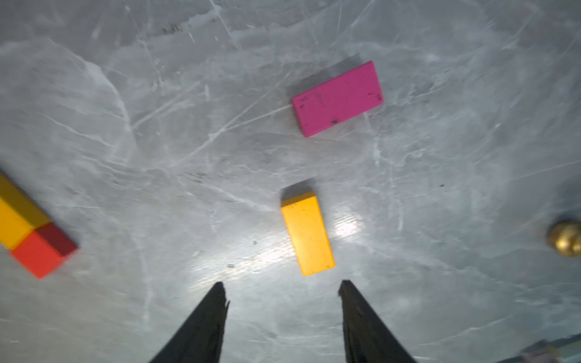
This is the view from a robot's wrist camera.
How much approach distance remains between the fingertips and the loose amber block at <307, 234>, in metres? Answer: 0.065
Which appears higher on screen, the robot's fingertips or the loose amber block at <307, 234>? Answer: the loose amber block at <307, 234>
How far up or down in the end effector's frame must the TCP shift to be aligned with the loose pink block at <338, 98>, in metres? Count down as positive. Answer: -0.070
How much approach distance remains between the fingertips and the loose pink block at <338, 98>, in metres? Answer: 0.090
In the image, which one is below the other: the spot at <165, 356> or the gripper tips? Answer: the spot at <165, 356>
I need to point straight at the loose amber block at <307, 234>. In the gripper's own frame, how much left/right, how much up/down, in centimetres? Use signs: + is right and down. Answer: [1.7, 2.4]
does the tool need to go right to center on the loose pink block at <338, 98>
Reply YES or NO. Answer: YES
